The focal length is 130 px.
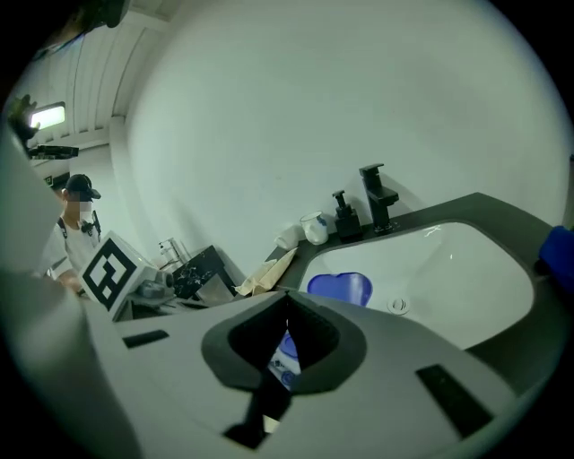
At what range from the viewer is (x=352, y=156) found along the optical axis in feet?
1.05

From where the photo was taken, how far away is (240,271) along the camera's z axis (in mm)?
711

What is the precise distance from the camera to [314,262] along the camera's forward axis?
1.162 feet

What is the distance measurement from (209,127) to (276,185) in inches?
15.42

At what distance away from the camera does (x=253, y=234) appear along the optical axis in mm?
567

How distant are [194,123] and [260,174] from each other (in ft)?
1.44

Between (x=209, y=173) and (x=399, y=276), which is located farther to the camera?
(x=209, y=173)

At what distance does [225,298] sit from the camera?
88.3 centimetres

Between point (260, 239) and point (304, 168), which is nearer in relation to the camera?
point (304, 168)

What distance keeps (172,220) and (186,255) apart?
0.29 meters

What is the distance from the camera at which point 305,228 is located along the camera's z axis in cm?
38.3

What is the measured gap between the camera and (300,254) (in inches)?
16.06

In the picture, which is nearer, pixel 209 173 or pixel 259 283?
pixel 259 283

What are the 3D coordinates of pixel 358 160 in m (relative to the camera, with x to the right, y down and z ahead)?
(0.192, -0.184, 0.319)

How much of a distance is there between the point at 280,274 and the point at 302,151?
1.157 feet

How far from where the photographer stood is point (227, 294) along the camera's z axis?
815mm

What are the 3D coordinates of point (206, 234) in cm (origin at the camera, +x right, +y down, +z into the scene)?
(-45.8, 3.6, 70.4)

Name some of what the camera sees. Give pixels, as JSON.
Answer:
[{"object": "lid", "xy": [340, 288]}]
